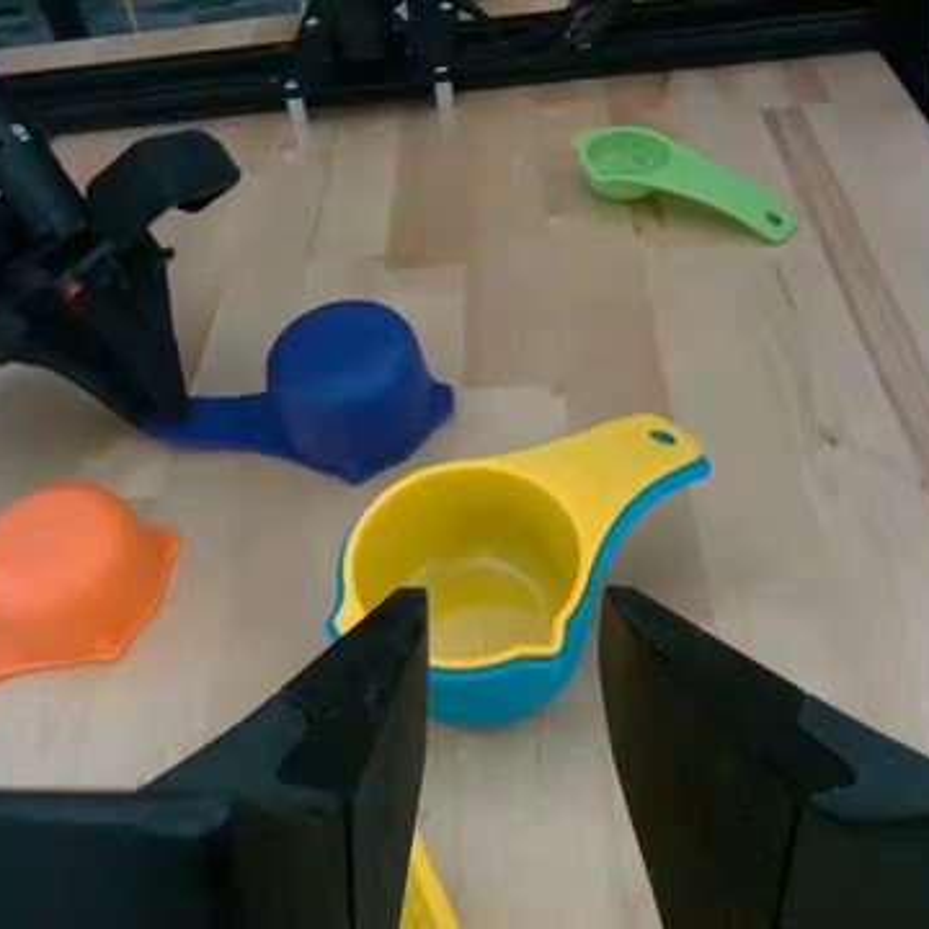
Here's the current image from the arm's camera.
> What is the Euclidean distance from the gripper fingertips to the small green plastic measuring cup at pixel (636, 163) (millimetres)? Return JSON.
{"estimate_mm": 433}
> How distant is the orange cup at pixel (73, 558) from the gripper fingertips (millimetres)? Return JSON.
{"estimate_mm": 255}
